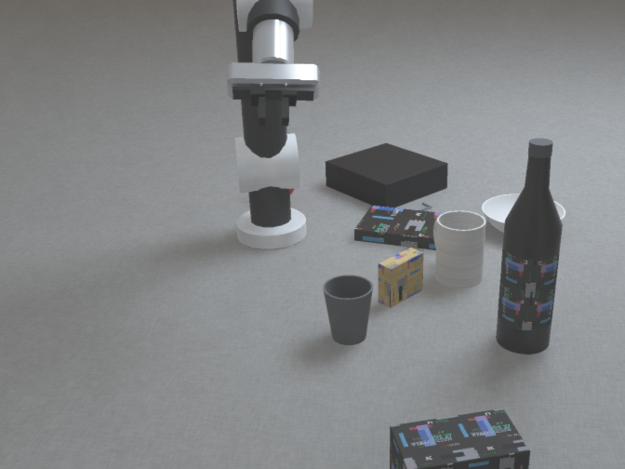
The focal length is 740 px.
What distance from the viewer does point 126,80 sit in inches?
104.08

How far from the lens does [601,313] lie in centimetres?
113.0

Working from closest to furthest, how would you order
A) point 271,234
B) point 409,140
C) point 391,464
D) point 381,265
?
point 391,464, point 381,265, point 271,234, point 409,140

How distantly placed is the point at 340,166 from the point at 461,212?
0.42m

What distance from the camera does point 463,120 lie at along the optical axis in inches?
81.31

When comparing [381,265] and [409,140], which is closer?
[381,265]

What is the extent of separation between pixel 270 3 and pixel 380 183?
1.744 feet

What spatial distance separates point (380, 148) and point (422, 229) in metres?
0.37

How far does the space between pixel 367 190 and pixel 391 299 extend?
424 mm

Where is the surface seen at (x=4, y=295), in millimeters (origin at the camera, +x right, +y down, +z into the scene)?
(-514, 102, 1263)

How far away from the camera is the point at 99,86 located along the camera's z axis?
2582 mm

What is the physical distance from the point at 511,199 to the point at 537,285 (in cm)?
49.6

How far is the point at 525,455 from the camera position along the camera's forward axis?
75.2 centimetres

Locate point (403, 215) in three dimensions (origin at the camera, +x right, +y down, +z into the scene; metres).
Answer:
(0.176, -0.037, 1.437)

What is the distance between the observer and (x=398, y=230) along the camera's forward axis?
1.38 meters

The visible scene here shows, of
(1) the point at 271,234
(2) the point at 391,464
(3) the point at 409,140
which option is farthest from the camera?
(3) the point at 409,140

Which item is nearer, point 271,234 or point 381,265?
point 381,265

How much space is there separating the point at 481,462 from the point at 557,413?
22.4cm

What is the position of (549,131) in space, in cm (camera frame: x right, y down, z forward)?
(62.6, -27.2, 194.7)

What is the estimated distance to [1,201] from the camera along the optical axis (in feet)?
5.41

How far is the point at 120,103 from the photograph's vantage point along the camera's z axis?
2359 millimetres

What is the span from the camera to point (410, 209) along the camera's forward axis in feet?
4.79
